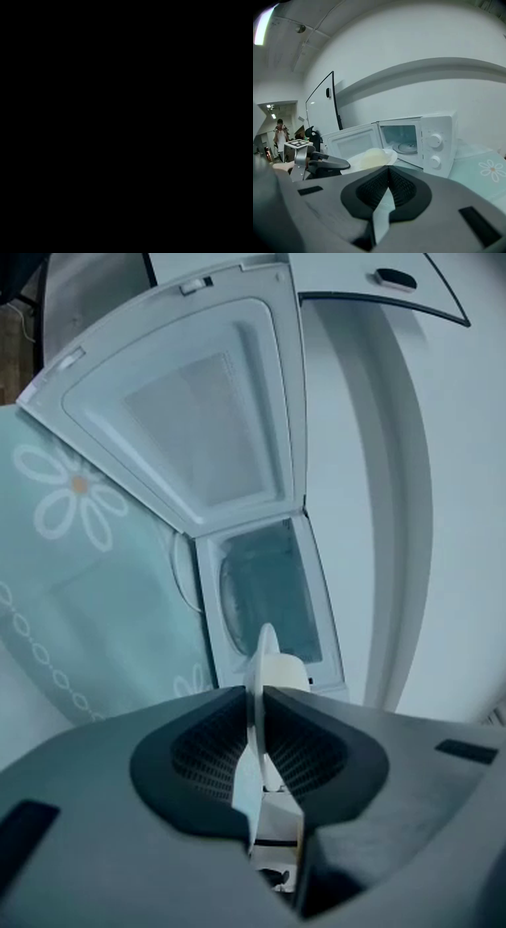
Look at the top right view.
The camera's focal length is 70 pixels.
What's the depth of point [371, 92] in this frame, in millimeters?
874 mm.
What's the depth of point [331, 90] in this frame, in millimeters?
775 mm.
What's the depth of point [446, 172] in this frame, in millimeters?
175 mm.
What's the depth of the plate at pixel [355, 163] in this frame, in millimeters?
214 mm.
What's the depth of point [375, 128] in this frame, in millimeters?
510 mm.
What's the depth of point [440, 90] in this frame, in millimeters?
550 mm.
